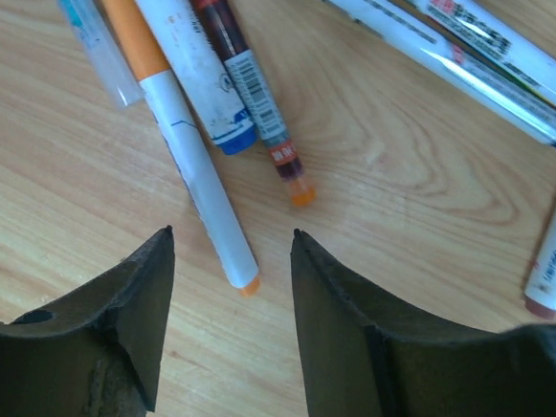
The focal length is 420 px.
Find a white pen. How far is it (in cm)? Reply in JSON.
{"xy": [146, 57], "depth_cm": 13.8}
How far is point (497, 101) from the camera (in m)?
0.13
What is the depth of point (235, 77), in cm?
13.8
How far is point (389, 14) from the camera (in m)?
0.13
